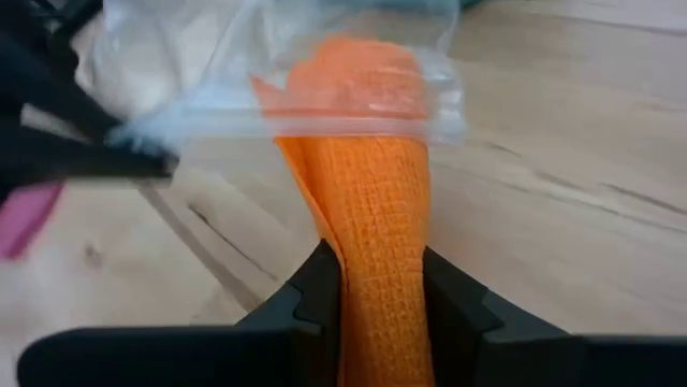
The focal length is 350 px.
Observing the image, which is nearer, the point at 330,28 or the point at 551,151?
the point at 551,151

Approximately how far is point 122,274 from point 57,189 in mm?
138

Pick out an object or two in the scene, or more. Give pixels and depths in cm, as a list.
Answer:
- orange bandage roll [369,184]: 8.6 cm

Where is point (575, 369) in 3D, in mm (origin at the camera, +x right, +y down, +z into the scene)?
(26, 20, 39)

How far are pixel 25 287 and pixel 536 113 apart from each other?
0.340 m

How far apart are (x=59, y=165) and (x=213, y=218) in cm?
11.1

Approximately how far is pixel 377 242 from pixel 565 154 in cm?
11.2

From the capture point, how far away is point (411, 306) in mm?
78

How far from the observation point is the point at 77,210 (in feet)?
0.868

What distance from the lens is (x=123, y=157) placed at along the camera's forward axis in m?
0.099

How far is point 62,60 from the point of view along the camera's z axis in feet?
0.441

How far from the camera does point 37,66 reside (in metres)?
0.097

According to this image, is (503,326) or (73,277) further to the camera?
(73,277)

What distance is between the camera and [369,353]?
2.97 inches

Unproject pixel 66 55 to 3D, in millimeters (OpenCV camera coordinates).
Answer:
(-112, -55, 138)

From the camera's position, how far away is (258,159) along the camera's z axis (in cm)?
21.6

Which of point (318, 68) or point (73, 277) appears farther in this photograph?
point (73, 277)

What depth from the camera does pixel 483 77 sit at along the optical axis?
182 mm
